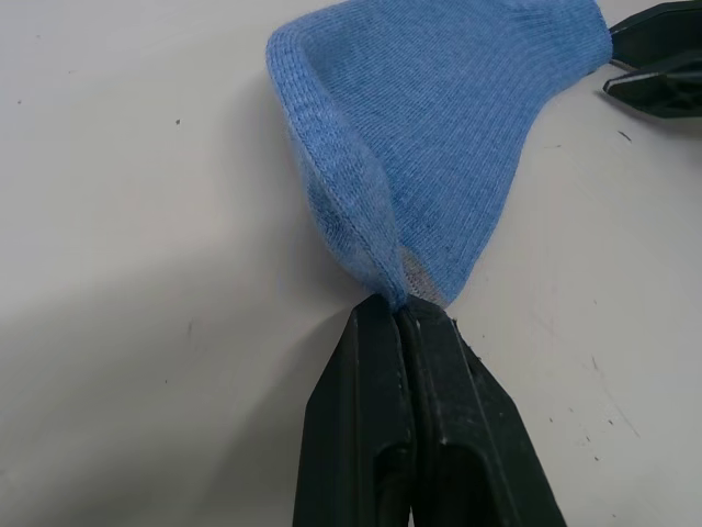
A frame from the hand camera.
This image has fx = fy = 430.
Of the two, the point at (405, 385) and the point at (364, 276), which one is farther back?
the point at (364, 276)
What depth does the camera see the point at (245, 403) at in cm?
9.8 cm
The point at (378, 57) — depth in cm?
12.2 cm
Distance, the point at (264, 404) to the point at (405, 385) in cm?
4.7 cm
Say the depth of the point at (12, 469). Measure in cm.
8.2 cm
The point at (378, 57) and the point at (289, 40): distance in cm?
4.1 cm
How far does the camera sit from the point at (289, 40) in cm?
8.9 cm
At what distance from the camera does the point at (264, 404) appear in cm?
9.9 cm
